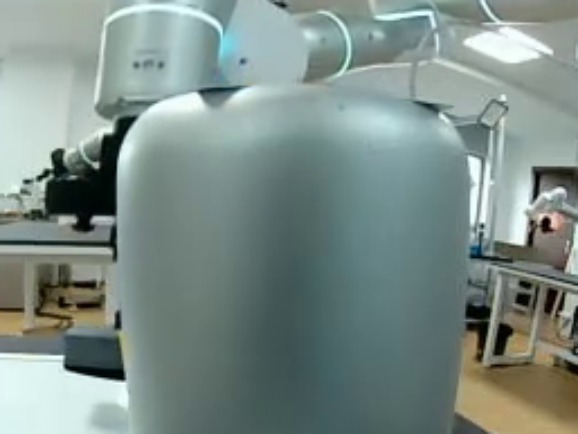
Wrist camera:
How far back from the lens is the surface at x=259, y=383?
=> 6.0 centimetres
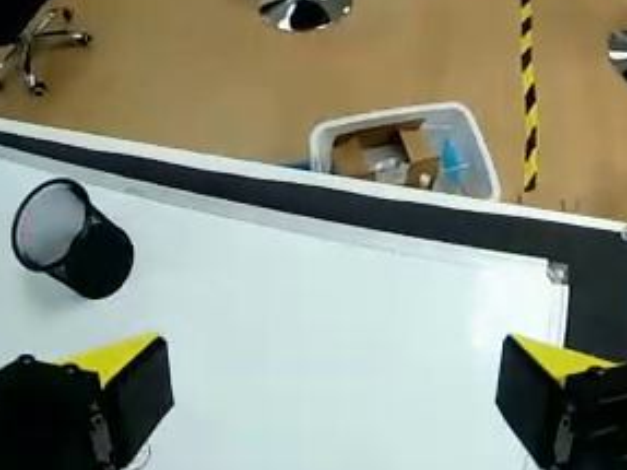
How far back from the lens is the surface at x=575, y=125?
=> 133.2 centimetres
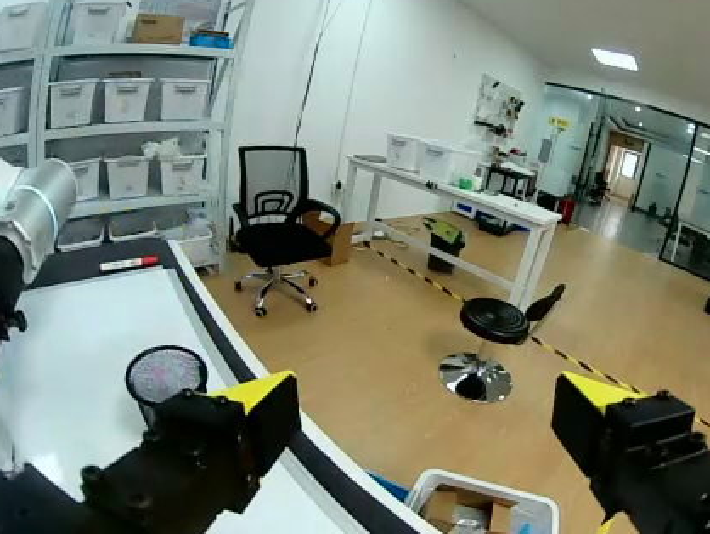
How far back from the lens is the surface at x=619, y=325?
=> 221.5 centimetres
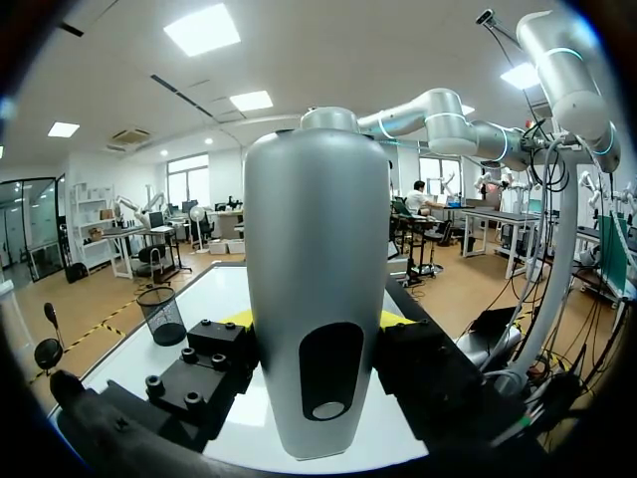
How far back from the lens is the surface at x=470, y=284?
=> 190.6 centimetres
